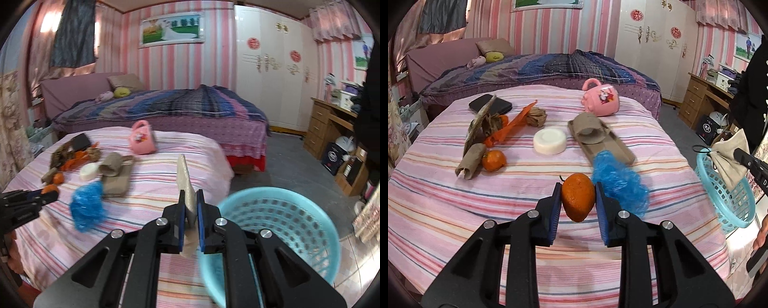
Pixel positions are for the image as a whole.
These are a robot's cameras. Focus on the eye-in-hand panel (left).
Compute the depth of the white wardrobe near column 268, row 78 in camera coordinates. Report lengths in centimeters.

178.8 centimeters from the camera.

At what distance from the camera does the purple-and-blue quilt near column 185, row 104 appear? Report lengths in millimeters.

It's roughly 966 millimeters from the lens.

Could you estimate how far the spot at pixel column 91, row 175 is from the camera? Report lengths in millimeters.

I'd estimate 290 millimeters.

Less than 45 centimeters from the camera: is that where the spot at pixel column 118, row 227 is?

Yes

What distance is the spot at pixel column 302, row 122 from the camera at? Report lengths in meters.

1.957 meters, roughly.

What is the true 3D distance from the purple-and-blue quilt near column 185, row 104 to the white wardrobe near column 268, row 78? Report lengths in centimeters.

It comes to 170.4 centimeters.

